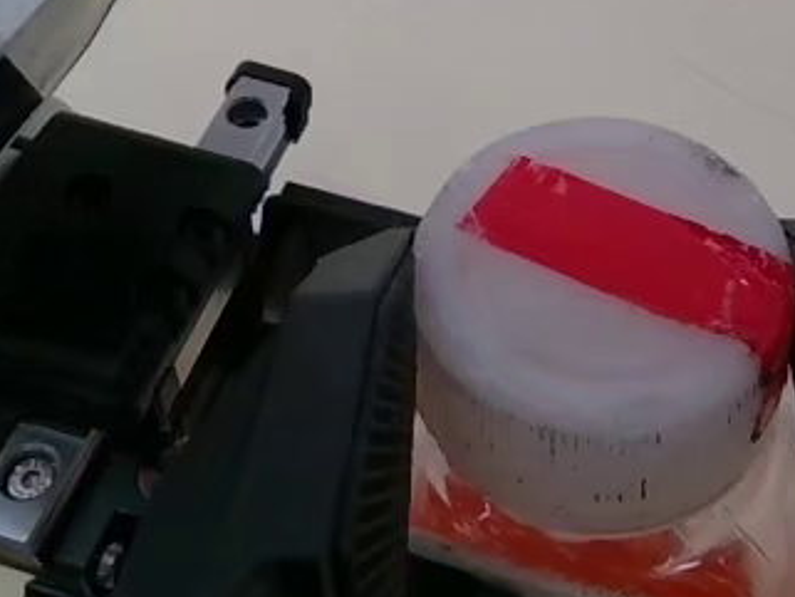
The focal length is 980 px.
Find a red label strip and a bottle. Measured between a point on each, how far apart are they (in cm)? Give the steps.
Red label strip: pixel (662, 263), depth ~ 9.0 cm
Bottle: pixel (612, 469), depth ~ 8.5 cm
Difference in the image plane ~ 1.8 cm
Depth difference = 9.0 - 8.5 = 0.5 cm
Distance = sqrt(difference in the image plane**2 + depth difference**2) = sqrt(1.8**2 + 0.5**2) = 1.9 cm
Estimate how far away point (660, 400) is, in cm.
8.3
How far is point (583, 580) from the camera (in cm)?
11.1
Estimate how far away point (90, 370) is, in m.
0.11
